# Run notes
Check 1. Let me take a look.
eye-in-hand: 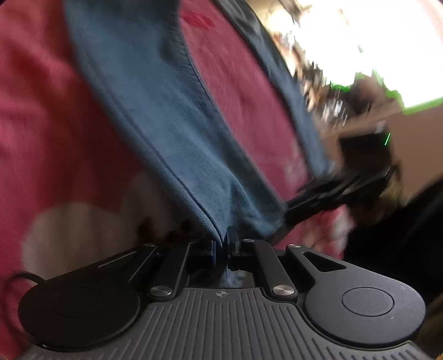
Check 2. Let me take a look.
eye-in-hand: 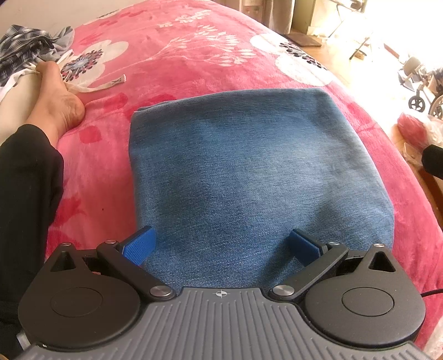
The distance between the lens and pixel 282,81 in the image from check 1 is 0.418 metres.
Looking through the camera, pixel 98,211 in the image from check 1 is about 0.136 metres away.
